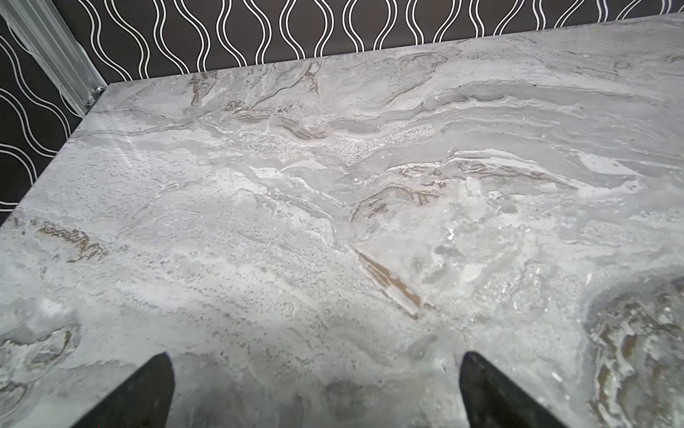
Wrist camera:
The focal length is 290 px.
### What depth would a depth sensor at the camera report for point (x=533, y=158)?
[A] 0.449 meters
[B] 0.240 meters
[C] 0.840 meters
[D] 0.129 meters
B

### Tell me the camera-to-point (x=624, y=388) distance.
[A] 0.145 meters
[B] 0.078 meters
A

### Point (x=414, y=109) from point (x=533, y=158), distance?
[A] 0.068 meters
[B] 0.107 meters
B

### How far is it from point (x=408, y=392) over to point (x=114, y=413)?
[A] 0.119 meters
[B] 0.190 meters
A

